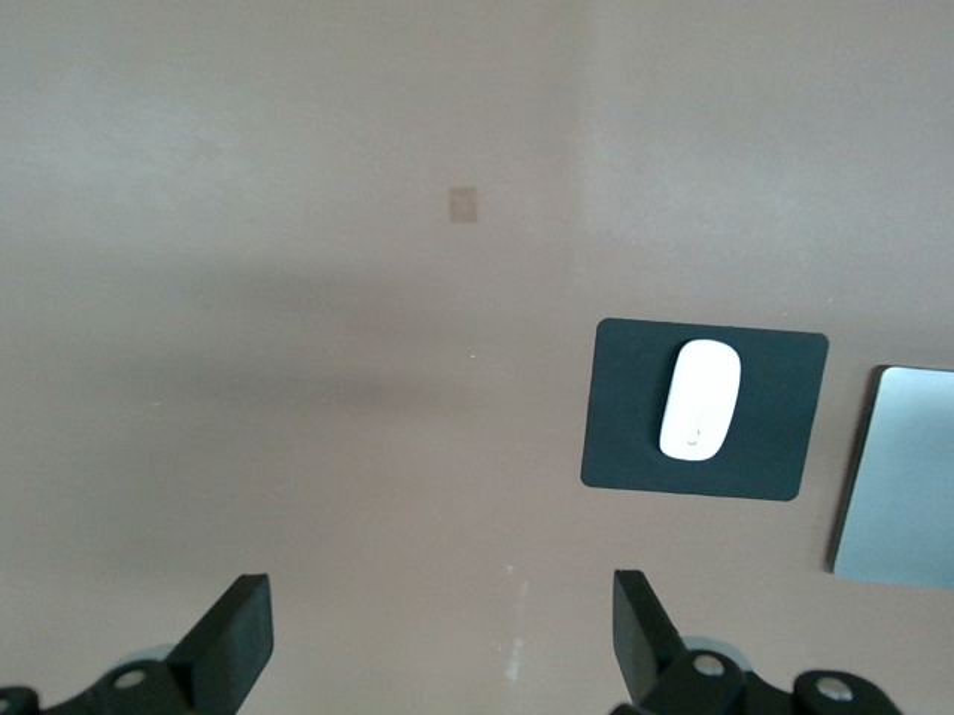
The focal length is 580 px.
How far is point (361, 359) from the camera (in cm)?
53.1
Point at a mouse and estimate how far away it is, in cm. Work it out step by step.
Position in the image: (704, 391)
Edges: (688, 460), (715, 341)
Size in the image = sqrt((715 - 688)^2 + (460 - 341)^2) = 122 px
Real size ≈ 11.2 cm
Depth = focal length * real size / size in the image = 580 * 11.2 / 122 = 53.2 cm
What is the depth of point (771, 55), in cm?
46.1
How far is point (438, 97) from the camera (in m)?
0.48
